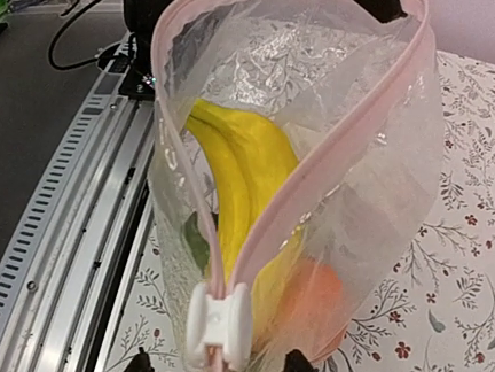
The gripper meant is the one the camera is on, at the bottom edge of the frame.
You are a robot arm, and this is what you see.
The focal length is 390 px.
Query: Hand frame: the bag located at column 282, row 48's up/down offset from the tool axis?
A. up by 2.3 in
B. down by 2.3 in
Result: A.
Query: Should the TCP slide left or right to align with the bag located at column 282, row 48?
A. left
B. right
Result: B.
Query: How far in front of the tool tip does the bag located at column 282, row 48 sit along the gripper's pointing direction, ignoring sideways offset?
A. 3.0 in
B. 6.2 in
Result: B.
